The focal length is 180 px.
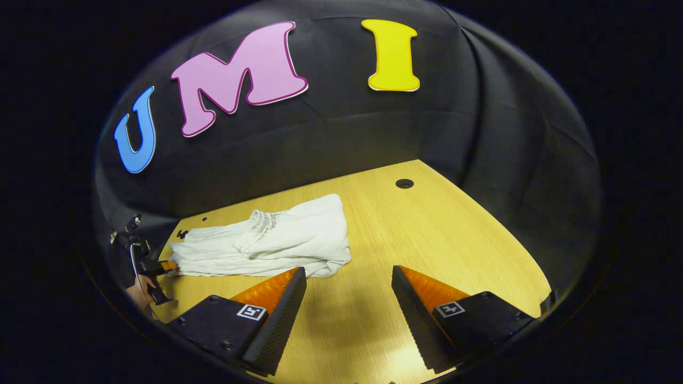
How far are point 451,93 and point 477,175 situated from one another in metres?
0.384

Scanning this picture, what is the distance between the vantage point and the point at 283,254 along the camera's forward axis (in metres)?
0.330

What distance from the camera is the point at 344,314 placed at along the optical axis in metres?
0.221

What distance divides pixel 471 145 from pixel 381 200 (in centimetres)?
47.1

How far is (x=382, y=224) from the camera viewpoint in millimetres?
387

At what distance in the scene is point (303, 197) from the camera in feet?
1.842

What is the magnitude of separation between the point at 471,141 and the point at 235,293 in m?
0.924

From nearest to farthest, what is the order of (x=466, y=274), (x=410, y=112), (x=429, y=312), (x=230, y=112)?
(x=429, y=312) → (x=466, y=274) → (x=230, y=112) → (x=410, y=112)

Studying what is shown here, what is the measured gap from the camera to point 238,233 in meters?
0.433

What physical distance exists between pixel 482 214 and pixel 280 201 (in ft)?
2.039

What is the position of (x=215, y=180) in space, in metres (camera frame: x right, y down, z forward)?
(-0.428, -0.060, 0.459)

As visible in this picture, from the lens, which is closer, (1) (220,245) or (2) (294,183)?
(1) (220,245)

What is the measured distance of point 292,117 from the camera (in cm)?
38.3

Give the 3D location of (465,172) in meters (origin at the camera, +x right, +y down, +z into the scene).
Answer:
(0.524, -0.115, 0.585)

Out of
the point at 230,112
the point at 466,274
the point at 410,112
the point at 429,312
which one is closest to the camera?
the point at 429,312

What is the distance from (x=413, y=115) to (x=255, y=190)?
606 millimetres

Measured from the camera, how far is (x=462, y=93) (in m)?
0.382

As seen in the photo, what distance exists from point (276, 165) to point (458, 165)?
2.256 feet

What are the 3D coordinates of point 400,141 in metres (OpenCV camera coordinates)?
(0.198, -0.212, 0.528)

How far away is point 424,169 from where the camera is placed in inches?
21.69

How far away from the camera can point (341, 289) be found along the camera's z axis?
0.268 meters
